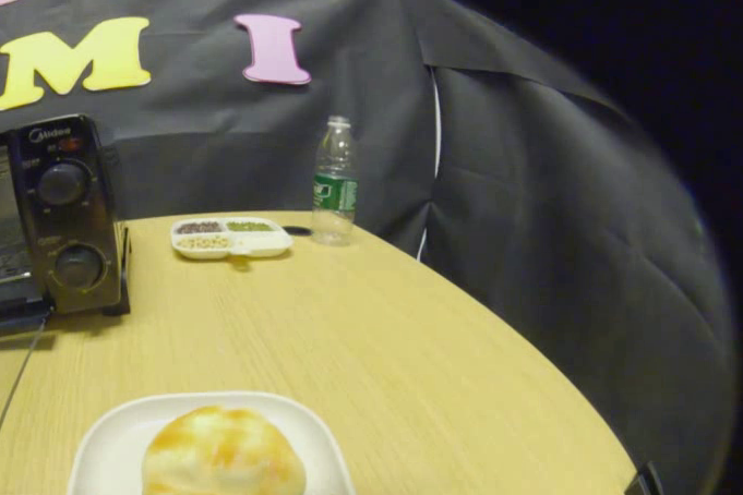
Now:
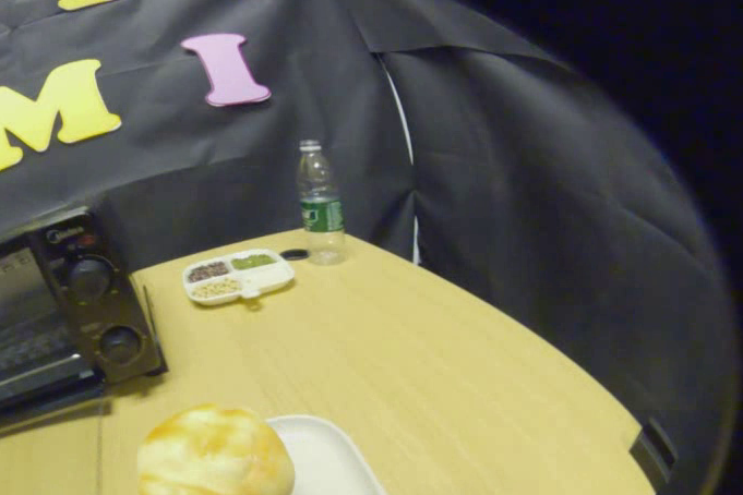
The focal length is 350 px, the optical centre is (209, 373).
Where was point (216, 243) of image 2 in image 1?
[215, 209]
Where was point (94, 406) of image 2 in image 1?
[35, 338]
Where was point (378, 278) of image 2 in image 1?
[381, 267]
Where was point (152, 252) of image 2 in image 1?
[146, 207]
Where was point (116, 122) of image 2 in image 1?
[145, 78]
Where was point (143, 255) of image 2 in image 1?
[136, 209]
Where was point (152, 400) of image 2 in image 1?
[102, 341]
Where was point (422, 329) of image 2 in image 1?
[425, 320]
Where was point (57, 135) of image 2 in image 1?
[82, 82]
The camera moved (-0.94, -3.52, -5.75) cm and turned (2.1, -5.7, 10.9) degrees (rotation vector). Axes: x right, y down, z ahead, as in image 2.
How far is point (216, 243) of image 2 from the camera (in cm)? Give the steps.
Same point in image 1: (215, 209)
Lens distortion: too large to triangulate
Depth by eye ≈ 78.1 cm
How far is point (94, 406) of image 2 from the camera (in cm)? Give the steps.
Same point in image 1: (35, 338)
Lens distortion: too large to triangulate
Depth by eye ≈ 35.2 cm
